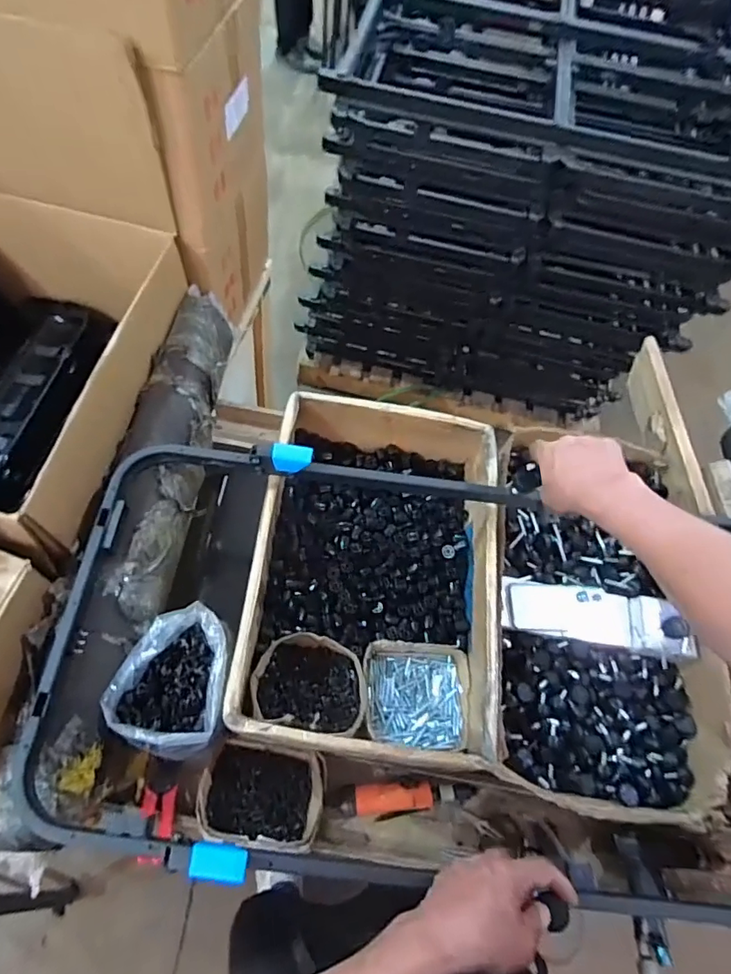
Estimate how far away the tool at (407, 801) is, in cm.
77.3
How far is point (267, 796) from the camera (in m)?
0.688
